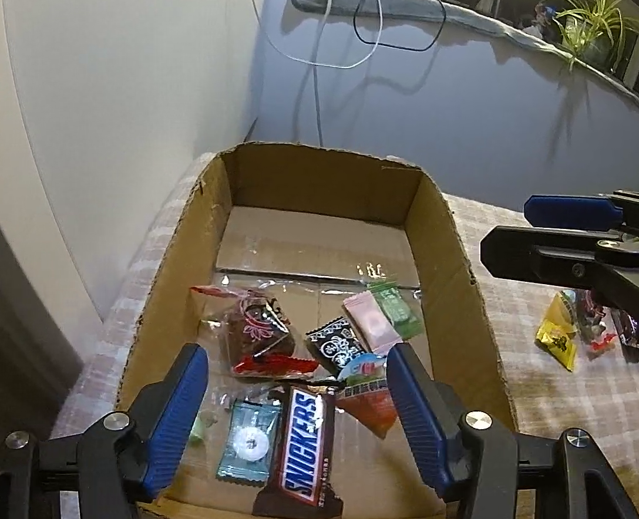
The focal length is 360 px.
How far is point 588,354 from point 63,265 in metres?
0.405

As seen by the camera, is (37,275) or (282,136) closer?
(37,275)

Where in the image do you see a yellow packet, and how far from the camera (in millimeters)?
(560, 336), 249 millimeters

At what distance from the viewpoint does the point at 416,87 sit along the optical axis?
26.54 inches

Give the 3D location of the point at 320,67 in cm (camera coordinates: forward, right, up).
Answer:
(66.3, 0.7, 38.9)

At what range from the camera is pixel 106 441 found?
62mm

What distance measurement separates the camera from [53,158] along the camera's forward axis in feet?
0.479

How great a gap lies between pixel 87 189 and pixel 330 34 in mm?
602

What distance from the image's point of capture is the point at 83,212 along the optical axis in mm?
187

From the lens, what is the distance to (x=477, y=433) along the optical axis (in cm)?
7.0

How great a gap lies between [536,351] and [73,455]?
11.88 inches

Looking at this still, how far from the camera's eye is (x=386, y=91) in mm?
688

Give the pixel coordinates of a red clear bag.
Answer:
[255,330]

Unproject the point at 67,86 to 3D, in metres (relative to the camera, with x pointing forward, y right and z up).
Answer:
(0.140, -0.131, 0.092)

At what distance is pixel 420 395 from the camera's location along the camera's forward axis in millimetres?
88

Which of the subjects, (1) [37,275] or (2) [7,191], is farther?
(1) [37,275]

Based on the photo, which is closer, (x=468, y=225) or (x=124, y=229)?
(x=124, y=229)

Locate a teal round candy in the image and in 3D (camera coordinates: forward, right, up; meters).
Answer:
[249,439], at (0.168, -0.035, -0.093)

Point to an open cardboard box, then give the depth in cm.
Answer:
[457, 254], 22.5 cm

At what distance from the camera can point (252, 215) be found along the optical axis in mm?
299

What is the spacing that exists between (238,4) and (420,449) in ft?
1.749
